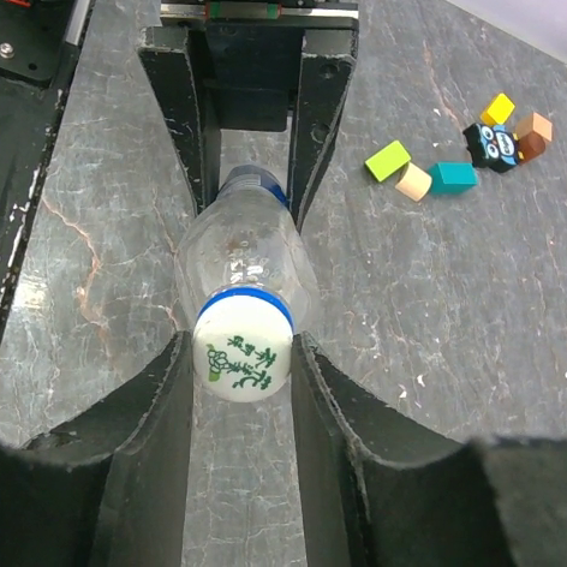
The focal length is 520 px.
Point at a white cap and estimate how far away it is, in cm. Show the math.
Location: (245, 323)
Edge pixels: (243, 287), (243, 401)
Size in the image = 401 - 287 = 114 px
True size ≈ 3.5 cm
Depth = focal length · true size / size in the image = 520 · 3.5 / 114 = 16.0 cm
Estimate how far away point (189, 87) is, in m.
0.22
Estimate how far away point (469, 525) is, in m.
0.03
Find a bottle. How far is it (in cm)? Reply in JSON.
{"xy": [231, 261], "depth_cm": 18.7}
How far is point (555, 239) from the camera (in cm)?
61.3
